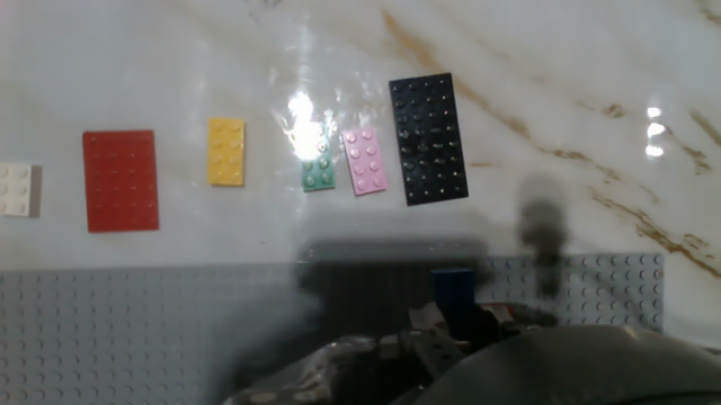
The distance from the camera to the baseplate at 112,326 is 10 inches.
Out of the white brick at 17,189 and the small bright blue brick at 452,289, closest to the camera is the small bright blue brick.
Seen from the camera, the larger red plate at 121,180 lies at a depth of 10 inches.
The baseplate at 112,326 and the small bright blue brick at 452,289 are 6 inches apart.
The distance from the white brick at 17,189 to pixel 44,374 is 3 inches.
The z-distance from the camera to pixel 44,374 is 10 inches.
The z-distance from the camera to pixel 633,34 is 11 inches.
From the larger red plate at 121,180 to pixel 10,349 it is 4 inches.
